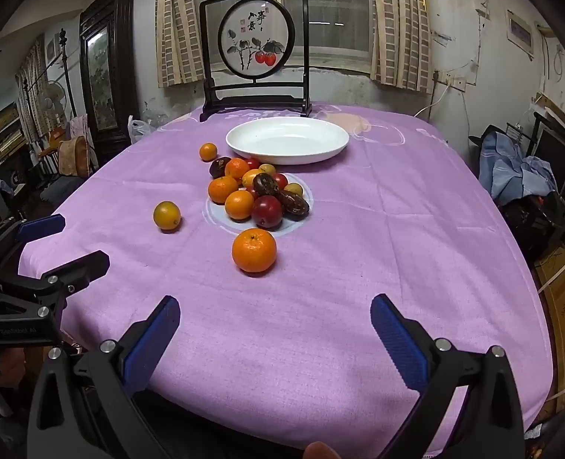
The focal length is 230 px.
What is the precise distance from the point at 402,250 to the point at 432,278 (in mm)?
51

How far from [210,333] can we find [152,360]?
115mm

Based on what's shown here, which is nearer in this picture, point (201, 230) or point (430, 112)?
point (201, 230)

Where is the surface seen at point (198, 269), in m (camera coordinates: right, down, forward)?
(-0.091, 0.043, 0.233)

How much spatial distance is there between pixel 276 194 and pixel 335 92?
1144 millimetres

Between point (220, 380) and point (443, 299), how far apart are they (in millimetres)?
227

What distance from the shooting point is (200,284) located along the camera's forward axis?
218 millimetres

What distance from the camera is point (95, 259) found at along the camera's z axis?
0.362 feet

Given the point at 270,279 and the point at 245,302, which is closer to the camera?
the point at 245,302

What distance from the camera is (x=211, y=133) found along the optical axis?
0.550 metres

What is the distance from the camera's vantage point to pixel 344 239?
10.39 inches

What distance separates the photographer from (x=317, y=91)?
1134 mm

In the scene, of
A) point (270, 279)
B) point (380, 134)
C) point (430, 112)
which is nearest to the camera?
point (270, 279)

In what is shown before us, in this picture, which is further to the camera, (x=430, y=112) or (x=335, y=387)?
(x=430, y=112)

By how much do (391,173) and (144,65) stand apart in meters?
1.822

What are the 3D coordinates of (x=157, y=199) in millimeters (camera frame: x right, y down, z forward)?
(-206, -50, 338)

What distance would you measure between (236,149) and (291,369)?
353mm

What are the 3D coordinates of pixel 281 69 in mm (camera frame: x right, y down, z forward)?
(3, -917, 1083)

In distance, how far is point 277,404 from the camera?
0.432 ft

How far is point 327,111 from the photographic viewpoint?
0.659 meters

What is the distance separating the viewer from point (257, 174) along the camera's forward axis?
11.91 inches

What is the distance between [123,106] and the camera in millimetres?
1180

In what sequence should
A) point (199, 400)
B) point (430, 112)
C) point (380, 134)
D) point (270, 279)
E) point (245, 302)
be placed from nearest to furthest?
point (199, 400) < point (245, 302) < point (270, 279) < point (380, 134) < point (430, 112)
